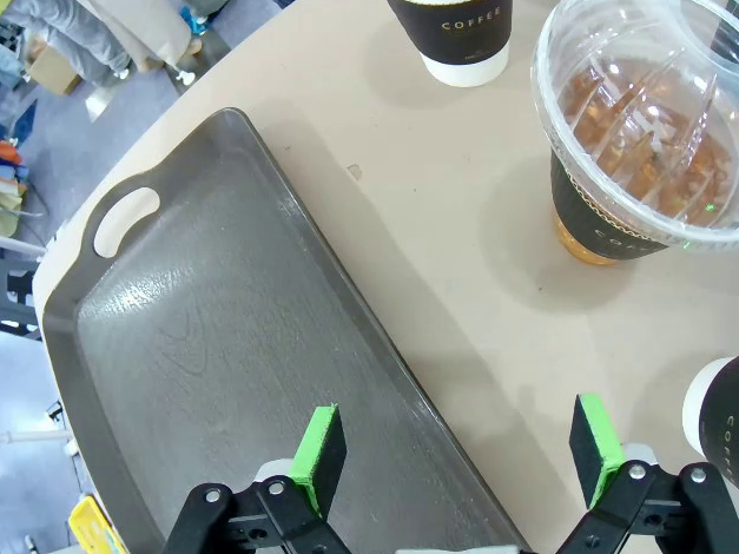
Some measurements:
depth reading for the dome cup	8.7 centimetres
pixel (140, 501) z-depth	29.4 centimetres
